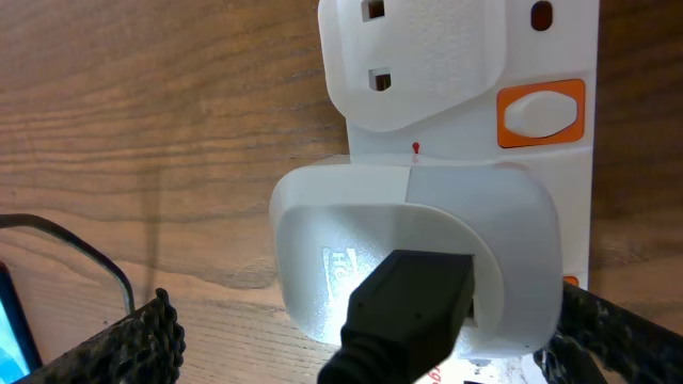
[request] Figure out whether the phone near column 19, row 357 lies left or right of the hand.
[reply] left
[request] Figure out whether the white adapter near column 461, row 75 lies left or right of the hand.
[reply] right
[request] Figure out whether the black plug near column 411, row 300 lies left or right of the hand.
[reply] right
[request] how far do I still have to push forward to be even with the white adapter near column 461, row 75
(Unit: cm) Number only.
[reply] 1.9
[request] Report the distance the phone near column 19, row 357 lies ahead of the fingertips along the gripper's heading. (Unit: cm) Number only.
[reply] 12.9
[request] How far from the camera would you say the black plug near column 411, row 300 is, in cm? Number only.
[reply] 5.3
